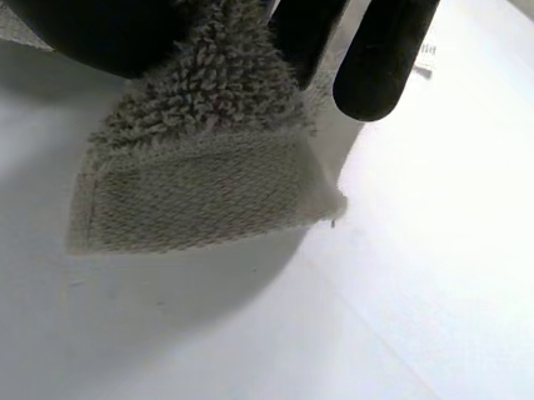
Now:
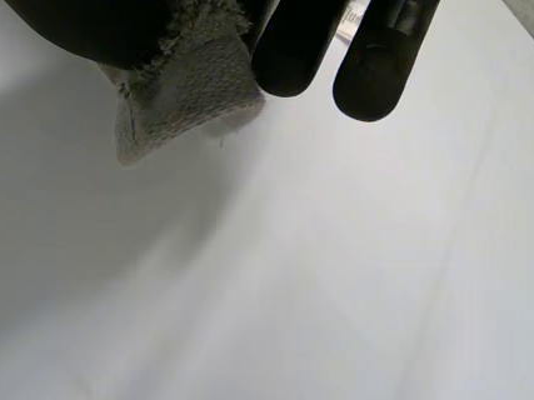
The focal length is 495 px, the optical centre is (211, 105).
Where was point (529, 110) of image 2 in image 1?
out of view
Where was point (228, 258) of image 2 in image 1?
out of view
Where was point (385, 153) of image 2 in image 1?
out of view
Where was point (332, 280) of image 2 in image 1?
out of view
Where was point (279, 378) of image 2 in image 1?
out of view
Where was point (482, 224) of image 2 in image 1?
out of view
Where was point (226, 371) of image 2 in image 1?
out of view
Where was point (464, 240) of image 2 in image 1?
out of view
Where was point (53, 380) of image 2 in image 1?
out of view
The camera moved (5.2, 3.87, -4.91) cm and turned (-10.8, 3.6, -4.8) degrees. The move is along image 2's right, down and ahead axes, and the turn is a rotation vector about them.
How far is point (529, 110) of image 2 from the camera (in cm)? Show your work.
In image 1: out of view, so can't triangulate
Depth by eye ~ 49.0 cm
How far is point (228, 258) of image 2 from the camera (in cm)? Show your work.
In image 1: out of view, so can't triangulate
Depth by eye ~ 21.6 cm
